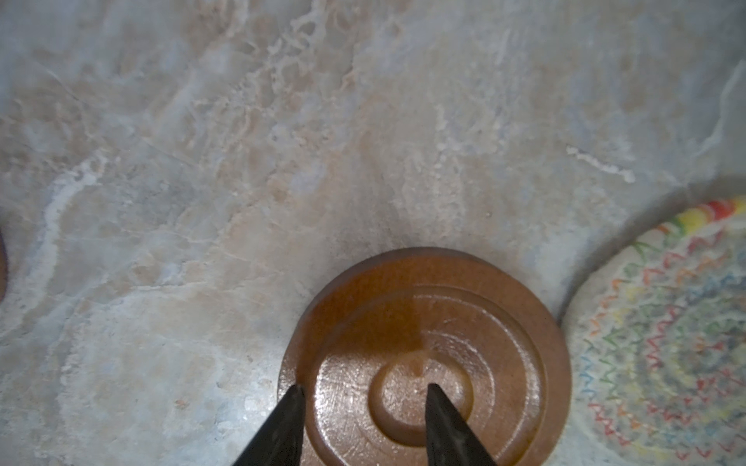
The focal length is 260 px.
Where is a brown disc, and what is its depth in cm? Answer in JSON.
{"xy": [423, 316], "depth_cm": 9.3}
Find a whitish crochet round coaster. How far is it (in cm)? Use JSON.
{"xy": [654, 326], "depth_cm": 9.9}
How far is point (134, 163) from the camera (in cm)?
8.9
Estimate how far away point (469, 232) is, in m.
0.094
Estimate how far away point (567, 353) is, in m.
0.097
